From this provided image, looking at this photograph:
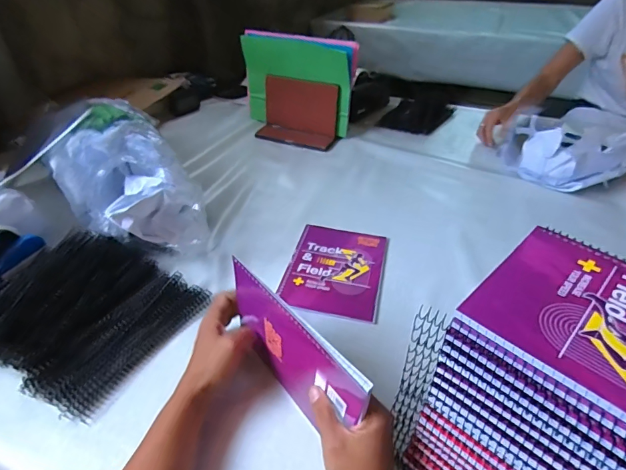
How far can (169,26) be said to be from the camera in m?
1.499

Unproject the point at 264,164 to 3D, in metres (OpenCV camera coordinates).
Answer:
(-0.113, -0.165, 0.921)

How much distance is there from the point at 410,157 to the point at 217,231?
0.534 metres

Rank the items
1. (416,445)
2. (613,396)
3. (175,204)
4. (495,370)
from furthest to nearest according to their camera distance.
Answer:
(175,204) > (416,445) > (495,370) > (613,396)

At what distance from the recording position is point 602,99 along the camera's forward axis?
1192 millimetres

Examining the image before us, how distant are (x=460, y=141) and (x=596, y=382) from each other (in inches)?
35.05

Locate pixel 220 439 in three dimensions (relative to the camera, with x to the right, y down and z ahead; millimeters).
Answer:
(-96, 213, 410)

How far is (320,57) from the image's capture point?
35.34 inches

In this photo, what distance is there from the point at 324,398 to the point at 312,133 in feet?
2.534

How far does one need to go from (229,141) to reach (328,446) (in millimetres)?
803

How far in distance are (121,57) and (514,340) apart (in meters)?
1.513

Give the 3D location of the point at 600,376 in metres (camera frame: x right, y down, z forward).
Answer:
(0.176, 0.086, 0.240)

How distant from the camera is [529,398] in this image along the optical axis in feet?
0.839

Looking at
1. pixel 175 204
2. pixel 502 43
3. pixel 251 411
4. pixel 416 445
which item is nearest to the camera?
pixel 416 445

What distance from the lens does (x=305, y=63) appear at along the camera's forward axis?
0.923m

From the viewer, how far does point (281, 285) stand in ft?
1.979

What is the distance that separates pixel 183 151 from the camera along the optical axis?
0.908 metres

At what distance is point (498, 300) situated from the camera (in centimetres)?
28.5

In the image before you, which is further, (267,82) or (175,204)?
(267,82)

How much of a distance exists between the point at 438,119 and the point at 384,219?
43.8cm

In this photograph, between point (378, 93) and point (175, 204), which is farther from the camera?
point (378, 93)

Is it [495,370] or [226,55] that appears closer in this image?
[495,370]

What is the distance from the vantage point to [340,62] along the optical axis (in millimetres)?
891
